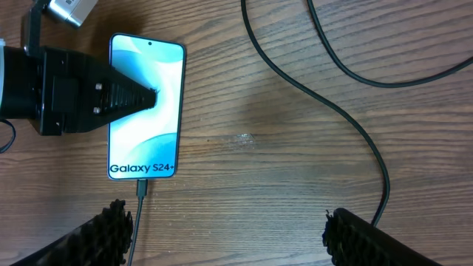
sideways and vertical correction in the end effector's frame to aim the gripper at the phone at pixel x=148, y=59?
Move 9.5 cm to the left and 3.5 cm up.
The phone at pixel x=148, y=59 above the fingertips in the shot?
Yes.
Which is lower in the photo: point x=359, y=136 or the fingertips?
In the photo, the fingertips appear lower than point x=359, y=136.
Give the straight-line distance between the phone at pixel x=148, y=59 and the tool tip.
Around 22.3 cm to the phone at pixel x=148, y=59.
